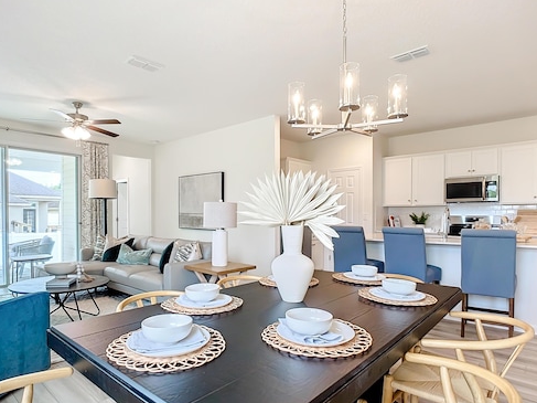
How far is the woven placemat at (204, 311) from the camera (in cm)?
152.2
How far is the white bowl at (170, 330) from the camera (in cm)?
107.2
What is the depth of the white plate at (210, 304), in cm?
159.5
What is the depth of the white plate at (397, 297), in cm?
173.5
